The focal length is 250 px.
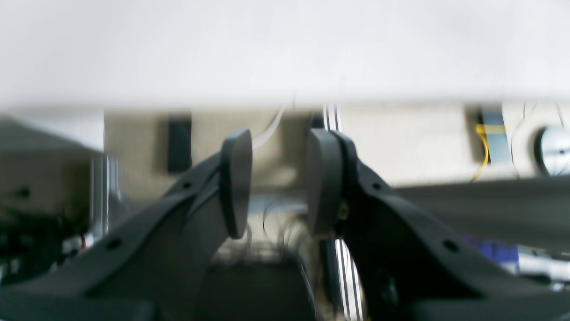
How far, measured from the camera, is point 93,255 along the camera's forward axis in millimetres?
57

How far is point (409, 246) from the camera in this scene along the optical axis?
0.213ft

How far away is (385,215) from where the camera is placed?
0.075 meters

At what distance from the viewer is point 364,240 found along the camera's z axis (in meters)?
0.086

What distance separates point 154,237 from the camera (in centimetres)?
6.4

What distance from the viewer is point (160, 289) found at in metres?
0.066

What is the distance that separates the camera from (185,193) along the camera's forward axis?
0.272 feet

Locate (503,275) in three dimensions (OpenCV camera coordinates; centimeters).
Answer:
(4.6, 2.4, 5.2)

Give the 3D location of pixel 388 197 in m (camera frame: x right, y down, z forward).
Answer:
(0.033, 0.012, 0.079)

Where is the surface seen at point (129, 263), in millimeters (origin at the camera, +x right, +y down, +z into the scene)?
(-34, 23, 56)

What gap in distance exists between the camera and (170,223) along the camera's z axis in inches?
2.78

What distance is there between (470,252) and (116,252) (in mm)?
83

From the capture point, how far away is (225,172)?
0.313 ft
